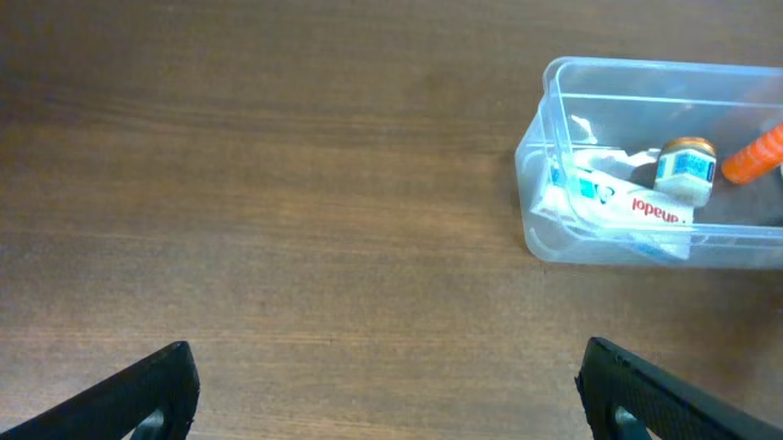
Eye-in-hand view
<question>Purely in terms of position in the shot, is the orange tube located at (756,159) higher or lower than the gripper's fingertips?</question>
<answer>In the shot, the orange tube located at (756,159) appears higher than the gripper's fingertips.</answer>
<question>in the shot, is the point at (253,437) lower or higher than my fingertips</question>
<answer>The point at (253,437) is lower in the shot.</answer>
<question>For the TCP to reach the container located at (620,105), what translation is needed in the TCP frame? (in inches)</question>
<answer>Your fingertips get to the container located at (620,105) if you move the hand 7.2 in right, 0.6 in up and 10.1 in forward.</answer>
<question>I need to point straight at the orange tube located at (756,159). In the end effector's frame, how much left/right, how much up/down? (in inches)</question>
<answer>To center the orange tube located at (756,159) on the tool axis, the gripper moves 12.2 in right and 1.1 in down.</answer>
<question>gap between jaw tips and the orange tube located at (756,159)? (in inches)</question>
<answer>Right now, the orange tube located at (756,159) is 15.9 in from the gripper tips.</answer>
